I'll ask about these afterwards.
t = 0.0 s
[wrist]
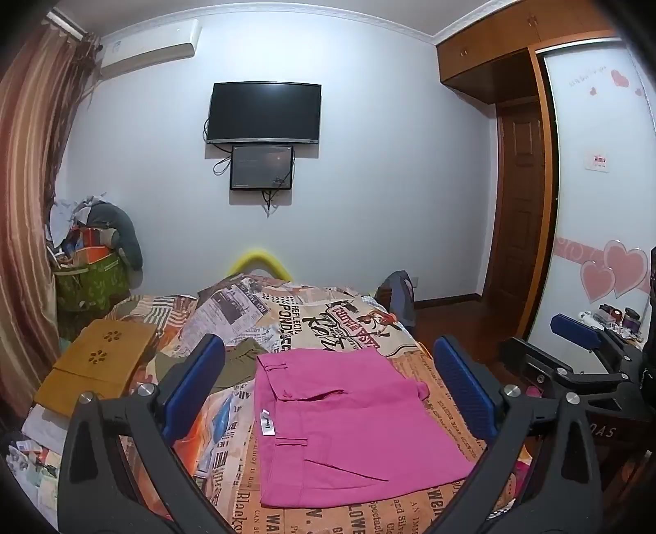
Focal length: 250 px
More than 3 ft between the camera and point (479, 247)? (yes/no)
Yes.
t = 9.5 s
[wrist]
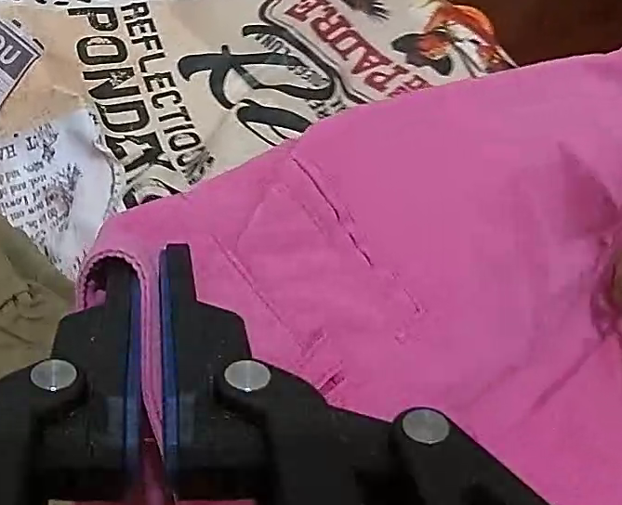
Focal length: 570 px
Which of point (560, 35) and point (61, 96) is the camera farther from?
Farther: point (560, 35)
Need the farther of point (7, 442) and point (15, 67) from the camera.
Point (15, 67), by depth.
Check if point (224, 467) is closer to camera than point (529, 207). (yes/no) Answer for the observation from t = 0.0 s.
Yes.
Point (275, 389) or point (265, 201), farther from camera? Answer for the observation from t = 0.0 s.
Point (265, 201) is more distant.
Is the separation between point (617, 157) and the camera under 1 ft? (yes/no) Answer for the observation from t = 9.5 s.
Yes.
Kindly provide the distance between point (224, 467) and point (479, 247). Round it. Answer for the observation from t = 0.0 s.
They're about 8 ft apart.
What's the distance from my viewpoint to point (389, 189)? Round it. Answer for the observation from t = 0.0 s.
6 ft, roughly.
